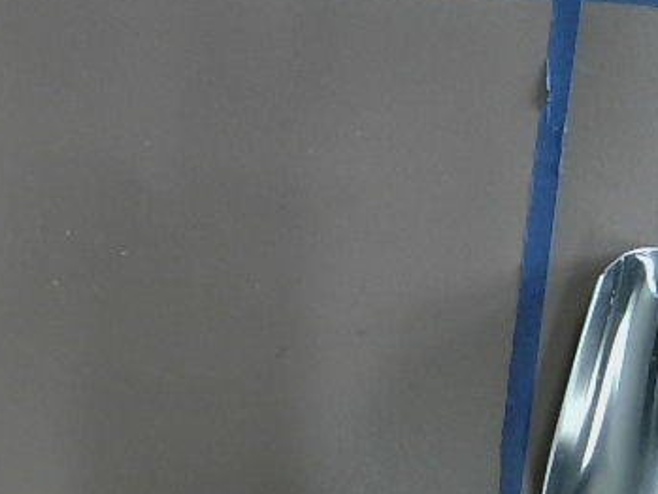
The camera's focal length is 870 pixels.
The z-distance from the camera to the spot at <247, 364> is 337 millimetres.
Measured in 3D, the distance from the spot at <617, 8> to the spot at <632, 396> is 143 millimetres.
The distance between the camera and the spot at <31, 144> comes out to 338 millimetres.
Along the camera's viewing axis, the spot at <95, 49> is 336 millimetres out.
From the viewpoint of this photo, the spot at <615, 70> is 328 millimetres away.
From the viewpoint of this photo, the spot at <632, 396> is 318 millimetres away.
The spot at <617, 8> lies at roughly 327 millimetres from the camera.
